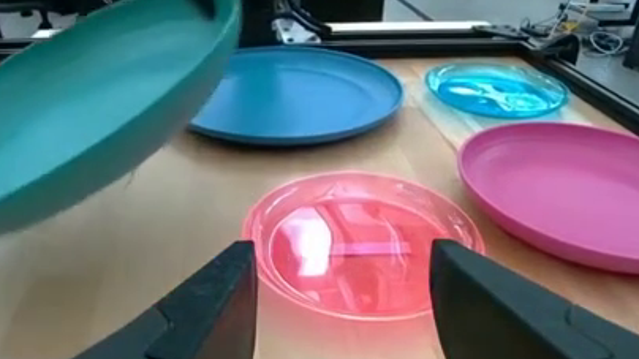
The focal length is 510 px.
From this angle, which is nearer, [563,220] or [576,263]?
[576,263]

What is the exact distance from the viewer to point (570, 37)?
710 millimetres

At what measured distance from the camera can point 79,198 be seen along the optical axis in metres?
0.231

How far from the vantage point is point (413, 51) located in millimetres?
717

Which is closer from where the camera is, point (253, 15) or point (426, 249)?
point (426, 249)

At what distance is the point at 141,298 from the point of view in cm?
30.5

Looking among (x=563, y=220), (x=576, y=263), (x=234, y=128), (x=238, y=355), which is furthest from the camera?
(x=234, y=128)

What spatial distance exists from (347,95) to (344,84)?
33mm

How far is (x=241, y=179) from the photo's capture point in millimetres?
426

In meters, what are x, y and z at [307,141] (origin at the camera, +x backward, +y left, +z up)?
(-0.463, 0.011, 0.034)

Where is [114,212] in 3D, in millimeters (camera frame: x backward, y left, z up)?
(-379, 155, -25)

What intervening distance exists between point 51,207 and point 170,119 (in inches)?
2.64

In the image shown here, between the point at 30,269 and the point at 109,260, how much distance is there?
0.164 ft

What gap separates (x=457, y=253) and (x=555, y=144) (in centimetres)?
42.1

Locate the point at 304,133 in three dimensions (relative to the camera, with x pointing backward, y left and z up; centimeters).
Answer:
(-48.3, 1.5, 4.3)

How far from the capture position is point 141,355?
0.061 meters

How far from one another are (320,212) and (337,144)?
0.114 metres

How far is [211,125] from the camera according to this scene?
49.5 cm

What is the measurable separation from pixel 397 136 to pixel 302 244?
19.5 centimetres

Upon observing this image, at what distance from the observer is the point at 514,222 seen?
354 mm

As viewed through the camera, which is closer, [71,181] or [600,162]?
[71,181]

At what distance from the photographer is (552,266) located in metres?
0.348

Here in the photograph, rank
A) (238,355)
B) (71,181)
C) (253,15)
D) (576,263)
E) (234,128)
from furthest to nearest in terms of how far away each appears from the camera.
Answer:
(253,15)
(234,128)
(576,263)
(71,181)
(238,355)
